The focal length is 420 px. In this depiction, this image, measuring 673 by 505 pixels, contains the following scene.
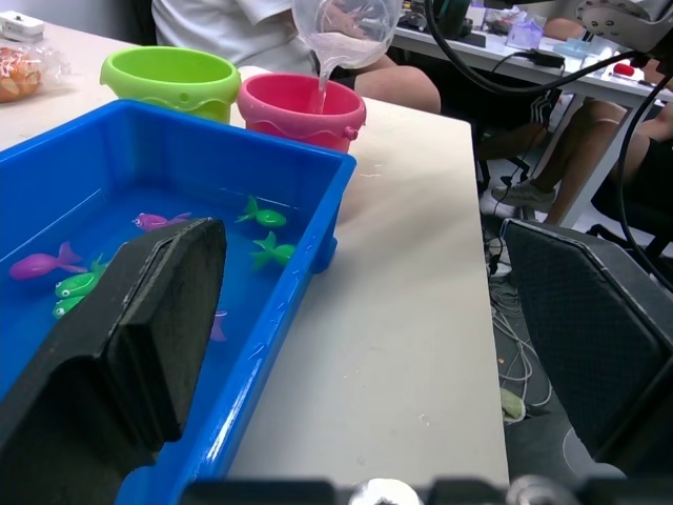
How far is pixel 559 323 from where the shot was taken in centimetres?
7.5

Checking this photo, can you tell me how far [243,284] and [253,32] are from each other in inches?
30.82

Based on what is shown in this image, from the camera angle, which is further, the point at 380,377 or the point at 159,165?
the point at 159,165

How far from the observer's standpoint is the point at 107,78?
13.31 inches

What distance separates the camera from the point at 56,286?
0.823 ft

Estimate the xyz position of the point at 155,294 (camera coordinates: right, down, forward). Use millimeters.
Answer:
(-27, 6, 61)

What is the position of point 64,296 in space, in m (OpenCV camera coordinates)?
(-0.161, 0.027, 0.243)

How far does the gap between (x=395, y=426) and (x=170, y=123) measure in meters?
0.269

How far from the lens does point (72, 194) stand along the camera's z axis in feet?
0.924

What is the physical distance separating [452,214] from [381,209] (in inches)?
3.10

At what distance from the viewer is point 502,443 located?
9.35 inches

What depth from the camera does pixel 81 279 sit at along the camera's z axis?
252 mm

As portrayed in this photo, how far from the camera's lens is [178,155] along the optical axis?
0.332 metres

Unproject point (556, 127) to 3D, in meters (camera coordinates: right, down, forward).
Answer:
(0.748, -0.416, 1.371)

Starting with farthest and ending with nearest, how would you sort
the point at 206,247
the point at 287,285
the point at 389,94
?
the point at 389,94 > the point at 287,285 > the point at 206,247

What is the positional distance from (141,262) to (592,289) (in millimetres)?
74

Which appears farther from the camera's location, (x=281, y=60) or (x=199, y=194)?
(x=281, y=60)

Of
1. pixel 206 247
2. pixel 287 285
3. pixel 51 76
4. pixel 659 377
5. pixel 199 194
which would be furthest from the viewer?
pixel 51 76

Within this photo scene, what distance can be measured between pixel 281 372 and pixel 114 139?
216 millimetres

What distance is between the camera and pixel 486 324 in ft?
1.018

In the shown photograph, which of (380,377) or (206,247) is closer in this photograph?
(206,247)

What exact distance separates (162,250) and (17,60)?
1.809ft

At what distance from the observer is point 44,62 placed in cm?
48.3
